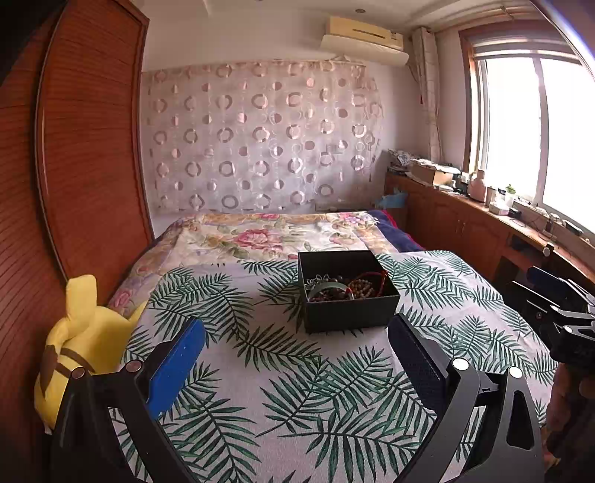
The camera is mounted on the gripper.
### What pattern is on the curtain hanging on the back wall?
It has a pattern of rings or circles.

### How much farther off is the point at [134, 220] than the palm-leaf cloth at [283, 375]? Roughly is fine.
~76 centimeters

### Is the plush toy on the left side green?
No, the plush toy on the left is yellow.

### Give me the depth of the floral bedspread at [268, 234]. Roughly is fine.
~128 centimeters

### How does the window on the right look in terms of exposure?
The window is overexposed and looks bright white, with no clear view outside.

